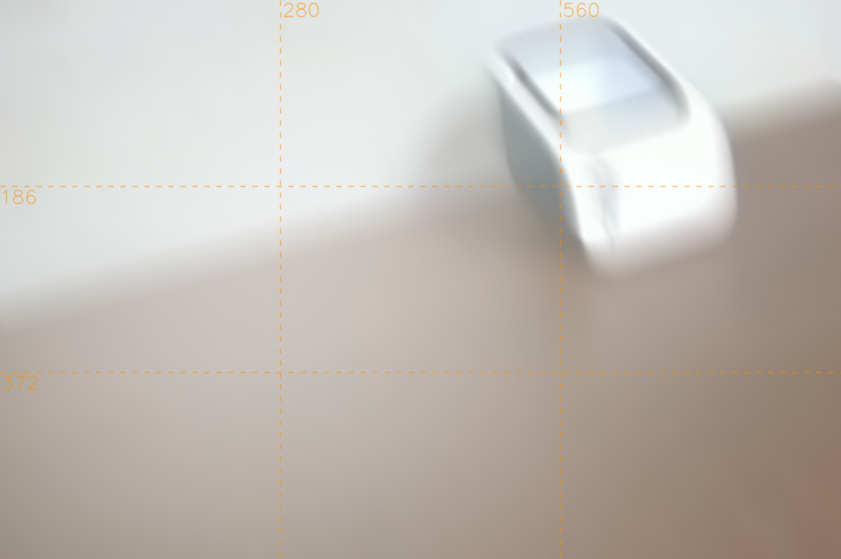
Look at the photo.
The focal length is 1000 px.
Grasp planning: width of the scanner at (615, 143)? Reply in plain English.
Around 11.5 cm across.
